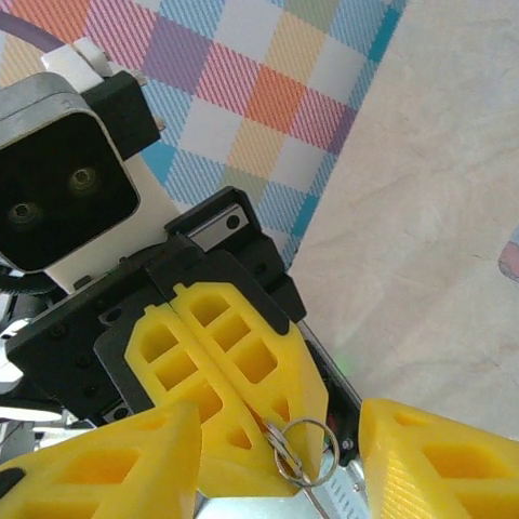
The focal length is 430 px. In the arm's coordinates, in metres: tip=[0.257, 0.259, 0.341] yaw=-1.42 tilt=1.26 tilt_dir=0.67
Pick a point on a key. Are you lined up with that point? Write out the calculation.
Key: pixel (295, 454)
Going straight down, the gripper lands: right of the image
Offset right in the image ≈ -0.012 m
Offset up in the image ≈ -0.005 m
Image right, in the arm's axes = (cos(yaw), sin(yaw)) = (cos(-1.42), sin(-1.42)) = (0.150, -0.989)
Image up, in the arm's axes = (-sin(yaw), cos(yaw)) = (0.989, 0.150)
Move = offset right · image right + offset up · image up = -0.012 · (0.150, -0.989) + (-0.005) · (0.989, 0.150) = (-0.007, 0.011) m
Target = tip + move = (0.257, 0.259) + (-0.007, 0.011) = (0.250, 0.270) m
Length of the move = √((-0.007)² + 0.011²) = 0.013 m
Lined up (within 0.02 m)? 0.013 < 0.02, so yes
